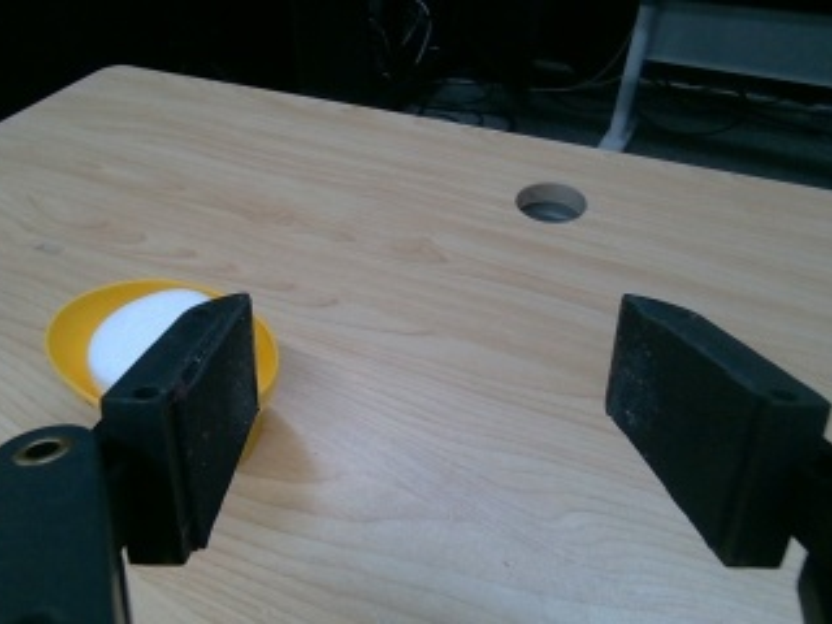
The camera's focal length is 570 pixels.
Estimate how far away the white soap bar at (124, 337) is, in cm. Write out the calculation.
Actual size ≈ 5.5 cm
Edges: (88, 370), (179, 289)
Size in pixels = √((179 − 88)² + (370 − 289)²) = 122 px
Distance from the camera = focal length × actual size ÷ size in pixels = 570 × 5.5 ÷ 122 = 25.7 cm
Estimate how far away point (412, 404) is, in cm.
29.5
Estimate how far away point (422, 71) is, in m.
1.801
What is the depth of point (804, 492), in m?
0.067
